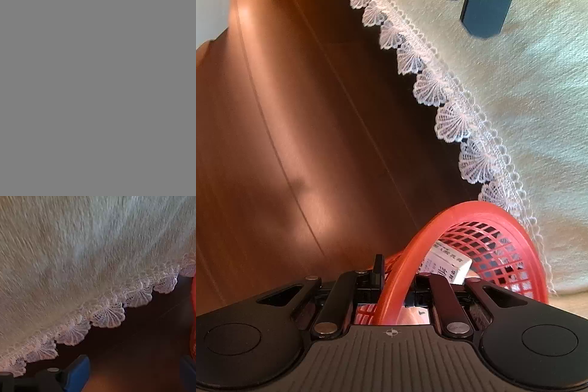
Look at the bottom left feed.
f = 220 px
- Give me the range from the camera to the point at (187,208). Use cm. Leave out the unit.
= 22.0
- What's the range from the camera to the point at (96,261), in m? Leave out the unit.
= 0.212
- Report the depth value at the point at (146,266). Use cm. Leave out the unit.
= 25.9
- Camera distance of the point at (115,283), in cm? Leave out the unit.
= 25.4
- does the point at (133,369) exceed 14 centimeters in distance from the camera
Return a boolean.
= True
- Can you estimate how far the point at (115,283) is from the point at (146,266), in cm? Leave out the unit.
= 4.3
